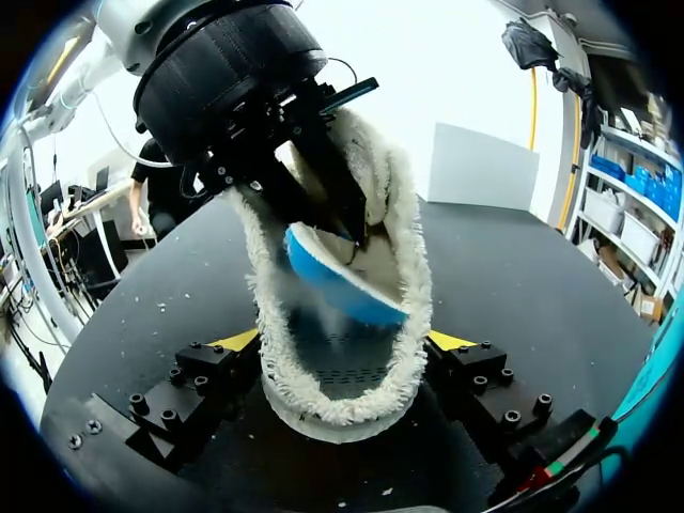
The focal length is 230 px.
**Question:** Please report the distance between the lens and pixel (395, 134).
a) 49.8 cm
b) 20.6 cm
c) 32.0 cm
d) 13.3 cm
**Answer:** a)

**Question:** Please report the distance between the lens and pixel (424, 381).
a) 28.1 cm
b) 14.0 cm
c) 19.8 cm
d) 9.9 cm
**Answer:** d)

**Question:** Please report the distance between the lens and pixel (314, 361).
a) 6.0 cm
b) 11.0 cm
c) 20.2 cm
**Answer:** b)

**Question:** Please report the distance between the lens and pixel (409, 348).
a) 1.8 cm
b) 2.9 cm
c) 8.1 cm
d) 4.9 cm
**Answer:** c)

